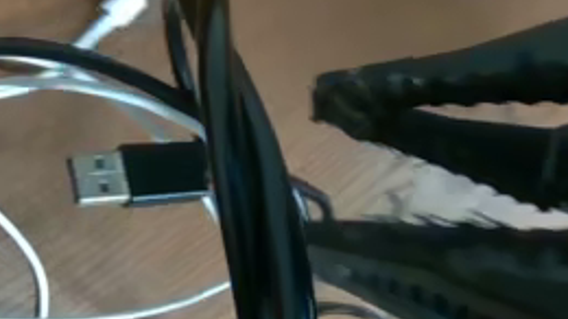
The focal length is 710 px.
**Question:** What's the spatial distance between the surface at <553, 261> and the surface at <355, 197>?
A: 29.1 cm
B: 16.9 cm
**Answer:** A

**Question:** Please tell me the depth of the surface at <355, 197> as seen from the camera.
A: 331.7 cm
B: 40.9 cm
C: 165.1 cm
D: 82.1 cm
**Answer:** B

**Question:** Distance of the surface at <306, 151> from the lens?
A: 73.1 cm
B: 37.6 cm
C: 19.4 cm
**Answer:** B

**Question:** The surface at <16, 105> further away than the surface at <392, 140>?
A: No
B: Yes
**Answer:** B

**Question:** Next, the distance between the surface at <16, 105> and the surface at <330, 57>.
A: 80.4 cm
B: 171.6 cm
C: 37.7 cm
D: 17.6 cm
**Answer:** D

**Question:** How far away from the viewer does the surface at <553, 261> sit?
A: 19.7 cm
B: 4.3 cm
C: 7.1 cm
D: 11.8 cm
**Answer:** D

